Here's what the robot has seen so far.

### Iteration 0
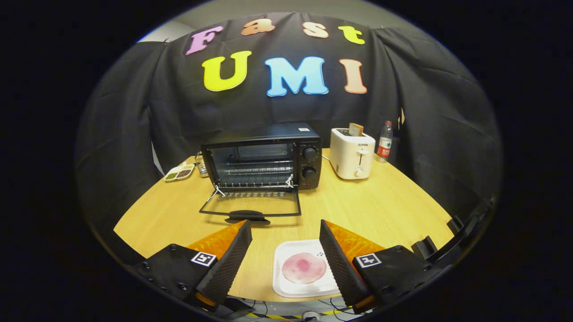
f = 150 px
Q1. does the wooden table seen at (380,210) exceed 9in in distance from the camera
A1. Yes.


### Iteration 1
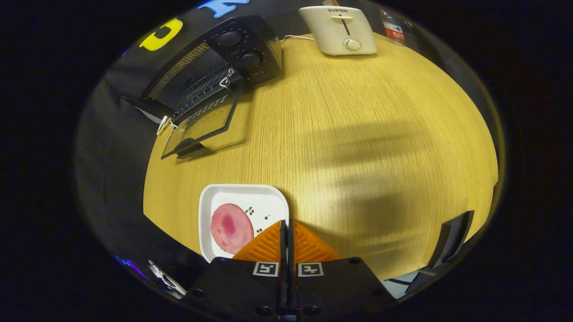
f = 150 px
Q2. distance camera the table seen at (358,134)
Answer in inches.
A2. Approx. 6.0in.

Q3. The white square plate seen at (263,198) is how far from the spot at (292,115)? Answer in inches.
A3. Approx. 5.2in.

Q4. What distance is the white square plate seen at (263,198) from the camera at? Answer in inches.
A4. Approx. 6.7in.

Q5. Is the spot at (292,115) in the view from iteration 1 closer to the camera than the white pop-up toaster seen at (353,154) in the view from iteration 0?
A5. Yes.

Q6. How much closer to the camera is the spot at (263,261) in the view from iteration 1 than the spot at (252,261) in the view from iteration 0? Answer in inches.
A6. 6.0in.


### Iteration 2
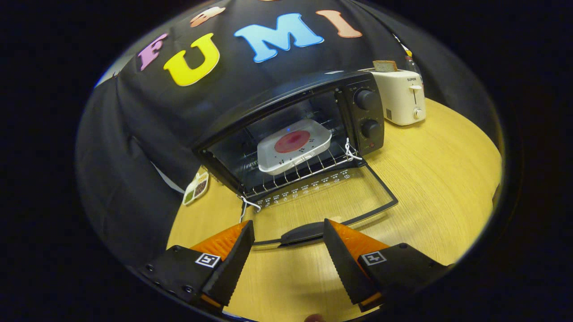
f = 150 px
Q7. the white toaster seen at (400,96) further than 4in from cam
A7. Yes.

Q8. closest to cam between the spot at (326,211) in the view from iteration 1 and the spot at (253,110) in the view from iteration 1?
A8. The spot at (326,211) in the view from iteration 1.

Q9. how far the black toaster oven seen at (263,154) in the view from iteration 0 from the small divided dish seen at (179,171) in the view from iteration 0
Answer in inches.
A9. Approx. 17.3in.

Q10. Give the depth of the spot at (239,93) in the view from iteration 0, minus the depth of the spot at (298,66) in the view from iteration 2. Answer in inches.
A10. 7.5in.

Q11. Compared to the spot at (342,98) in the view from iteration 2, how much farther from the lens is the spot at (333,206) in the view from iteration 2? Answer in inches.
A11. Approx. 1.7in.

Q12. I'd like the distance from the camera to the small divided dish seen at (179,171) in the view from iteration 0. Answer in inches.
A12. Approx. 22.3in.

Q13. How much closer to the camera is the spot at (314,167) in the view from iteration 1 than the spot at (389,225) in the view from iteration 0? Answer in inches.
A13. 4.3in.

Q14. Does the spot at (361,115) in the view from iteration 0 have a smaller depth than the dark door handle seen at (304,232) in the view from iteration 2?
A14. No.

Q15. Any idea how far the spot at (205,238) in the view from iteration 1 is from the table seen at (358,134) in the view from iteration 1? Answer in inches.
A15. Approx. 10.5in.

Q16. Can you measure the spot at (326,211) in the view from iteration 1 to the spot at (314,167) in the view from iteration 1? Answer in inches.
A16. Approx. 2.3in.

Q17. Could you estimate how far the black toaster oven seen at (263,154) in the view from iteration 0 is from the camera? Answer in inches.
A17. Approx. 22.9in.

